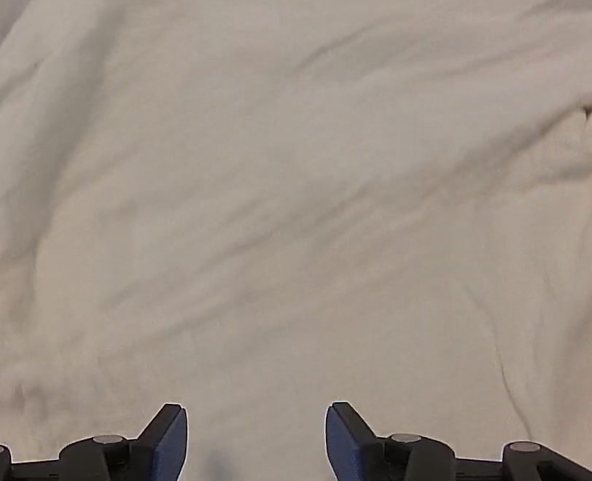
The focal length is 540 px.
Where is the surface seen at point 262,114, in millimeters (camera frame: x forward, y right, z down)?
(301, -18, -71)

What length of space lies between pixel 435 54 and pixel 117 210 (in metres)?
0.21

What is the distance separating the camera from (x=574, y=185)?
276mm

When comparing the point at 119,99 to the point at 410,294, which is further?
the point at 119,99

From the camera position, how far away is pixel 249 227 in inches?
10.50

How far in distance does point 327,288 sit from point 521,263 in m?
0.10

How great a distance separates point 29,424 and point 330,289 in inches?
6.14

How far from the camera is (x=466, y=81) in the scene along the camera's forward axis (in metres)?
0.31

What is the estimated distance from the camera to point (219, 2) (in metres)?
0.36

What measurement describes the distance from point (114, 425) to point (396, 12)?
1.011 feet

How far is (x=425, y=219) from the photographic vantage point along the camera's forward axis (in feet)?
0.87

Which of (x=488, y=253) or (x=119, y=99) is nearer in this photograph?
(x=488, y=253)

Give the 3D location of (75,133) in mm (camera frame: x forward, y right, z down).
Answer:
(303, -130, -67)

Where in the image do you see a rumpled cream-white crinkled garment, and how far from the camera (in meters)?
[329,179], 0.278 meters

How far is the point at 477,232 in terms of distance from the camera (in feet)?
0.86

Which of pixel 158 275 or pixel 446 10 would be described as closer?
pixel 158 275

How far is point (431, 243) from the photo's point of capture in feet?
0.85

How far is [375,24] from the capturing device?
1.113ft
